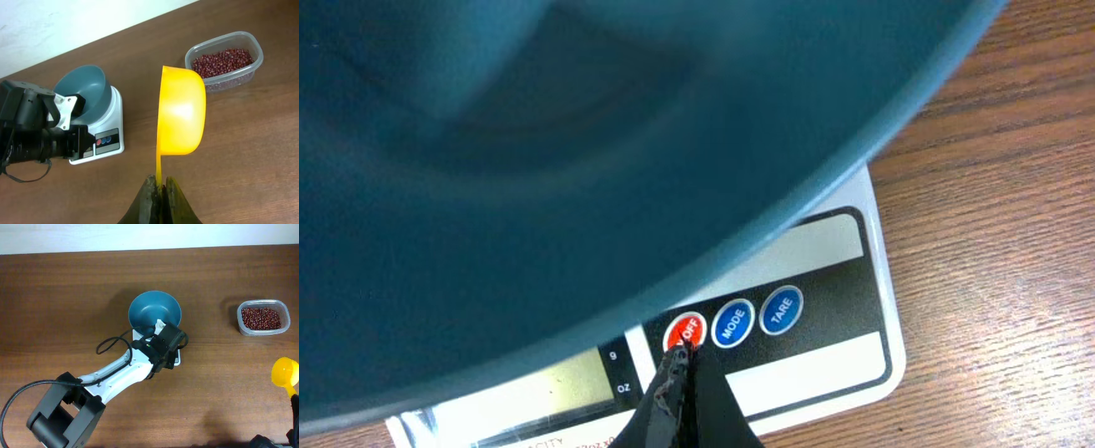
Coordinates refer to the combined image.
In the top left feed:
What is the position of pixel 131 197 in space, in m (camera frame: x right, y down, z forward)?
(-0.037, 0.183, 0.438)

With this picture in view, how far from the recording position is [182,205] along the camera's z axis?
0.065 m

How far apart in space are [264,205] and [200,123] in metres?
0.325

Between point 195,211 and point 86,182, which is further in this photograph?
point 86,182

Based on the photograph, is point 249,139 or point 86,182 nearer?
point 249,139

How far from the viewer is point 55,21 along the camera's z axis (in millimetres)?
725

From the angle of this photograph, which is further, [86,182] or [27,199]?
[27,199]

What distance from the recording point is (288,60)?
1.477ft

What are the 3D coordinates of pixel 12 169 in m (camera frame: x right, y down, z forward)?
(-0.399, 0.169, 0.616)

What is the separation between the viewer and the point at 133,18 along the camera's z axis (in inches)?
28.61

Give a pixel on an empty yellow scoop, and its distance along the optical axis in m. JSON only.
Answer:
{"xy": [181, 112], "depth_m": 0.109}

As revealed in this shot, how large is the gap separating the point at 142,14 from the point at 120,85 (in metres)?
0.290

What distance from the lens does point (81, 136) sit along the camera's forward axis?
1.311 feet

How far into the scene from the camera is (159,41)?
654 millimetres

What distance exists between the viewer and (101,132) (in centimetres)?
52.7

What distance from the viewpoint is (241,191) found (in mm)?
362

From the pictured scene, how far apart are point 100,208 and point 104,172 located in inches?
3.11

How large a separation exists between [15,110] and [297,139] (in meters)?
0.483
